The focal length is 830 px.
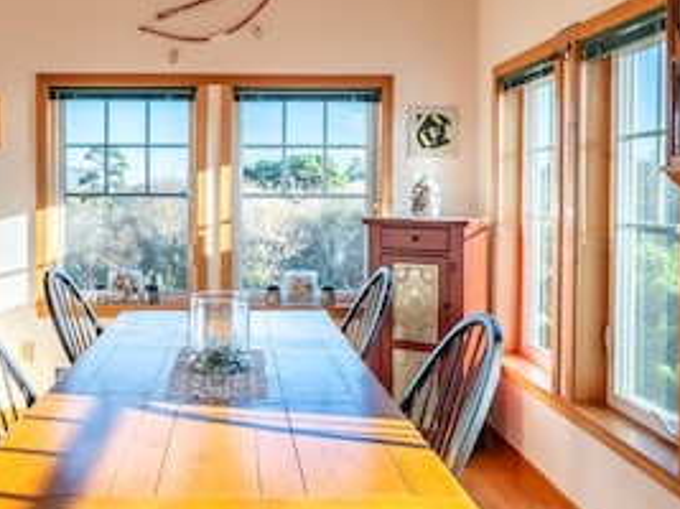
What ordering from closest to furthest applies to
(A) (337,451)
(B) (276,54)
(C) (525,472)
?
(A) (337,451), (C) (525,472), (B) (276,54)

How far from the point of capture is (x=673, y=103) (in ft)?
7.96

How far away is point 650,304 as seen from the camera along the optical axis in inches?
124

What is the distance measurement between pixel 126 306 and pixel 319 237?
3.97ft

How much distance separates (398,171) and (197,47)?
1.37 metres

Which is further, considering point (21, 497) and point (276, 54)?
point (276, 54)

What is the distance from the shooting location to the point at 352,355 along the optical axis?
100 inches

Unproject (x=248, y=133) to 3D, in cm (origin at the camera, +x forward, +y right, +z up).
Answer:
(486, -55, 72)

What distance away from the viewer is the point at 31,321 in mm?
4694

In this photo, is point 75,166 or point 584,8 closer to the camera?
point 584,8

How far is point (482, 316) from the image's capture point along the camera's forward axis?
84.1 inches

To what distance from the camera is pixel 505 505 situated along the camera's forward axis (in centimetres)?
362

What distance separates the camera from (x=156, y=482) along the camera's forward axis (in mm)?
1467

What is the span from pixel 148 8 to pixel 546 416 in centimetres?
300

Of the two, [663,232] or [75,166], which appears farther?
[75,166]

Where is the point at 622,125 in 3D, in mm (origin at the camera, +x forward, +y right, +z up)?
(3319, 1065, 500)

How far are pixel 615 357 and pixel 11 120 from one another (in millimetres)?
3369

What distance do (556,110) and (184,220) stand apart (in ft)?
7.38

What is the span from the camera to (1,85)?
179 inches

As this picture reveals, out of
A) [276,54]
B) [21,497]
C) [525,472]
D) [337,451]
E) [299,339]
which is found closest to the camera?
[21,497]

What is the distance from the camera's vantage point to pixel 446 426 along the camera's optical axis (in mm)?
2221

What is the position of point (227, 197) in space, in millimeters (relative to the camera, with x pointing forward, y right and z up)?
(4845, -669, 340)

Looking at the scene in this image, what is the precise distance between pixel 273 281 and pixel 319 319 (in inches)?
71.4
